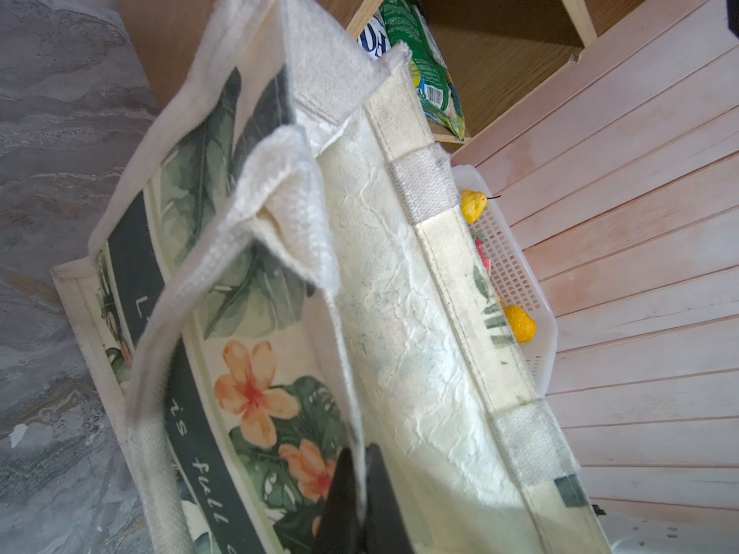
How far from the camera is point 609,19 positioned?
13.11 inches

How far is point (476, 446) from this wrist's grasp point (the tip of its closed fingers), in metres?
0.091

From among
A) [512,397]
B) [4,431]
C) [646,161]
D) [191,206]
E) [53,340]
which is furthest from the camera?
[646,161]

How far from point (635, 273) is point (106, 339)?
0.720 m

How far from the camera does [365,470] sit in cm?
8.0

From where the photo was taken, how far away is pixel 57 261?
0.777 ft

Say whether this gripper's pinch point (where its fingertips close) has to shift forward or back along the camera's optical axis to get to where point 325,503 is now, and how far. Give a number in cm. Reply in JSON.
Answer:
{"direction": "back", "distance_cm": 2.0}

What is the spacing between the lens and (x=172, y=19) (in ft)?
0.915

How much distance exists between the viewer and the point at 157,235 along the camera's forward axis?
0.153 meters

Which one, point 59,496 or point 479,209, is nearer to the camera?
point 59,496

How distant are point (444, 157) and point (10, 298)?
30.7cm

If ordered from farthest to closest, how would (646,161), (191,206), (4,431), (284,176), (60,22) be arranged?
(646,161) → (60,22) → (4,431) → (191,206) → (284,176)

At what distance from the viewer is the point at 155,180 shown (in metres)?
0.147

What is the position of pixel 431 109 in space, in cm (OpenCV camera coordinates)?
(6.3, -16.1, 32.7)

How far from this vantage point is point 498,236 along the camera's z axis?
60.7cm

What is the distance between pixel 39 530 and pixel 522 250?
70.4 centimetres

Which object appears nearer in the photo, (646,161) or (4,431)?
(4,431)

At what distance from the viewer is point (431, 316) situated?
159 millimetres

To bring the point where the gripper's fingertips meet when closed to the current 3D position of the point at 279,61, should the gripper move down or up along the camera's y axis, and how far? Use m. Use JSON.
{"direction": "up", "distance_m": 0.114}

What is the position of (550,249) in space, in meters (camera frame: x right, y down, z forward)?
(0.346, -0.048, 0.609)

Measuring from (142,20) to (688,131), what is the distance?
2.322ft

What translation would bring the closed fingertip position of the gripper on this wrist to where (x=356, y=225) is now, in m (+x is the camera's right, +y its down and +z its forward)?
(-0.003, -0.077, 0.063)

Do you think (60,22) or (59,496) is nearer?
(59,496)

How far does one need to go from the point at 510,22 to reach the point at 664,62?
0.887ft

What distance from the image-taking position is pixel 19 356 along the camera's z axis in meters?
0.206

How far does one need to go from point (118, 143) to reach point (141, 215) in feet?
0.684

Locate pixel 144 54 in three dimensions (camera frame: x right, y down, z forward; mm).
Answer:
(-240, -222, 330)
